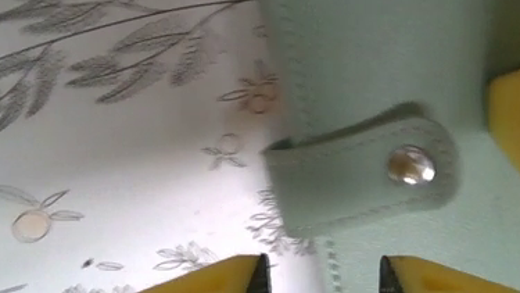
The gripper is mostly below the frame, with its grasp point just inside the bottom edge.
**Question:** The strap at (368, 172), left of the hand or right of it?
**Answer:** right

**Question:** At what distance from the camera does the strap at (368, 172) appear, in inches? Write numbers in words.
**Answer:** five inches

